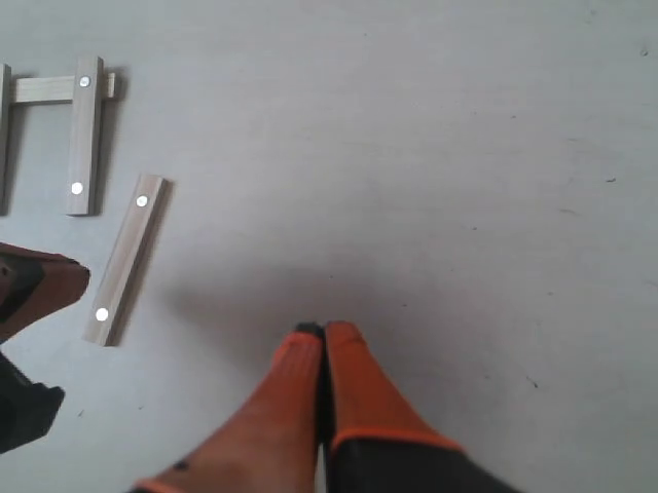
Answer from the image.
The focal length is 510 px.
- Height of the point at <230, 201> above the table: 0.0 cm
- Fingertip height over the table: 17.0 cm
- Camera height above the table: 29.1 cm
